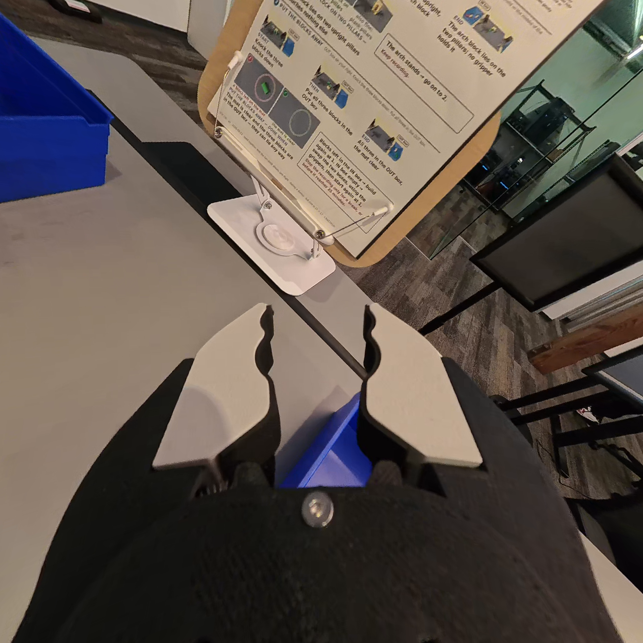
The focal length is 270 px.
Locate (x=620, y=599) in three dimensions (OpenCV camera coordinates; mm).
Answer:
(563, 524, 507)

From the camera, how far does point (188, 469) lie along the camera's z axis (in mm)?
61

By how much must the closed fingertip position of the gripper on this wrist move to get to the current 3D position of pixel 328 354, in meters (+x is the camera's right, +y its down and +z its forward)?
(0.013, 0.060, 0.288)

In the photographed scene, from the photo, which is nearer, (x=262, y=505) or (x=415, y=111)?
(x=262, y=505)

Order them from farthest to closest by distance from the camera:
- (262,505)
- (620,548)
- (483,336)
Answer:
(483,336) > (620,548) > (262,505)

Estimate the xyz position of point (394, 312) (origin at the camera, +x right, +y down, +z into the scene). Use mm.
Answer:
(509, -64, 1884)

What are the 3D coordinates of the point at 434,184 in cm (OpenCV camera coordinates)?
(12.9, -15.7, 30.9)

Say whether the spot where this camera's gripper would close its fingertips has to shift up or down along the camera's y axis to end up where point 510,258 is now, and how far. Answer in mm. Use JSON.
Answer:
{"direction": "up", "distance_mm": 155}

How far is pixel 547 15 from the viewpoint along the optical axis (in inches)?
10.19

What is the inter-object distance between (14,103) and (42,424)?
1.529 feet

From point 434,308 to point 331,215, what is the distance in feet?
6.757

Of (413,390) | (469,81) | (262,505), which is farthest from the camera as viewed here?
(469,81)

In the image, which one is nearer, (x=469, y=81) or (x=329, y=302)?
(x=469, y=81)

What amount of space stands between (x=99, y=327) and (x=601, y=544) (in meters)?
1.146

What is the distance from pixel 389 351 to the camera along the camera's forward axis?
0.096m

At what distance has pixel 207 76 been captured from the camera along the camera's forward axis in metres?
0.354

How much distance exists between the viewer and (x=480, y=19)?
0.875 ft

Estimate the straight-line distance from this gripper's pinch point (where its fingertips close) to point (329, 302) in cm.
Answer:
35.7

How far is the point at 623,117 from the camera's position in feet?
13.170

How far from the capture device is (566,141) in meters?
4.573

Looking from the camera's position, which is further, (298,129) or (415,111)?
(298,129)

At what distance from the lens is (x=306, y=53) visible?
1.023 feet

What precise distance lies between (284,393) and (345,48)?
1.344 feet

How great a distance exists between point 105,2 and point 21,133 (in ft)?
10.328

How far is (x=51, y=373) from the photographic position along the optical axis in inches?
9.96

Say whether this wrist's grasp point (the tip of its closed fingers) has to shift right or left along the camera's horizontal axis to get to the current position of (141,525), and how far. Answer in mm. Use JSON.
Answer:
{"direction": "left", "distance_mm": 33}

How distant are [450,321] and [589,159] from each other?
478.9 centimetres
